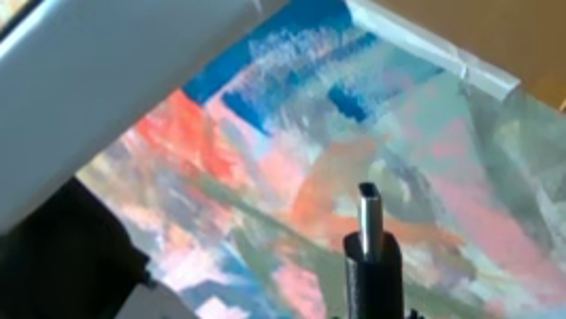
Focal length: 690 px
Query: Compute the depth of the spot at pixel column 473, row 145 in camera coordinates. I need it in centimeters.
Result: 91.5 centimeters
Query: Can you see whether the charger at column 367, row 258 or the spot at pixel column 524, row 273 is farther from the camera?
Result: the spot at pixel column 524, row 273
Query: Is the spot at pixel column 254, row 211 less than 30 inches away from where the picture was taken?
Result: no
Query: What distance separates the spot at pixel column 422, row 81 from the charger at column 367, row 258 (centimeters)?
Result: 82.0 centimeters
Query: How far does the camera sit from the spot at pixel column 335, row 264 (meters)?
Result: 1.172 meters
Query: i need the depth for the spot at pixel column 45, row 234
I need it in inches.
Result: 12.7 inches
